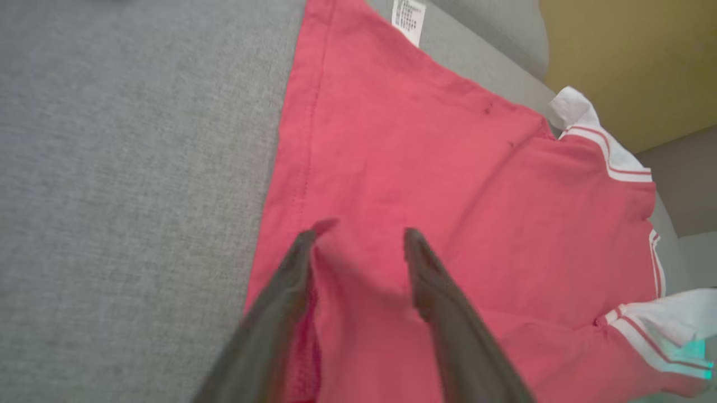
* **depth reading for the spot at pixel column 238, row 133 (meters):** 0.13
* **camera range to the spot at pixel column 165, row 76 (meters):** 0.12
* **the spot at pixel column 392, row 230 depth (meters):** 0.15
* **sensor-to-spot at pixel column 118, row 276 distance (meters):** 0.10
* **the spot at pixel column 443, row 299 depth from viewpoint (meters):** 0.08
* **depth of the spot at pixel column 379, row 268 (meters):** 0.13
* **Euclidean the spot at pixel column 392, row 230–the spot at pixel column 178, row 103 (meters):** 0.12
